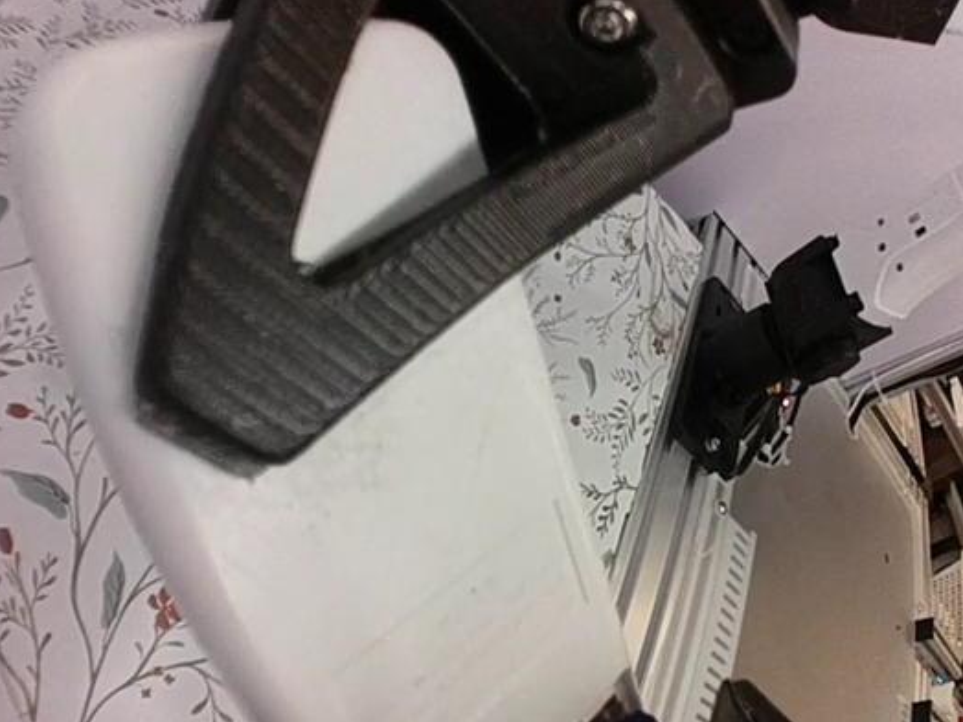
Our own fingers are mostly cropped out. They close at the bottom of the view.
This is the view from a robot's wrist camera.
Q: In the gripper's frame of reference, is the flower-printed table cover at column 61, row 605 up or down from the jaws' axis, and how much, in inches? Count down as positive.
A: 2.1
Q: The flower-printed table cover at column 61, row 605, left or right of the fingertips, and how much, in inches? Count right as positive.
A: -6.6
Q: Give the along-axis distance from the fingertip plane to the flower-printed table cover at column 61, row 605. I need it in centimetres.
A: 6.1
